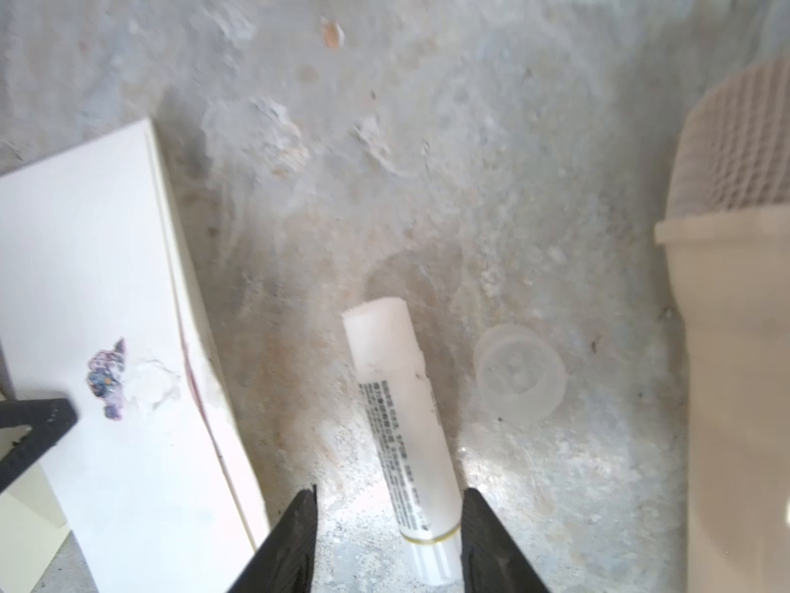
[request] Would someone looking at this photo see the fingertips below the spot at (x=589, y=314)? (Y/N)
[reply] Y
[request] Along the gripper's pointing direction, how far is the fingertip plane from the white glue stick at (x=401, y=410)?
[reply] 0.025 m
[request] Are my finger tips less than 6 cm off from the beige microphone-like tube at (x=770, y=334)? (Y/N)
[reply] N
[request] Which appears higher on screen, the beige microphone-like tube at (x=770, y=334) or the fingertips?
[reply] the beige microphone-like tube at (x=770, y=334)
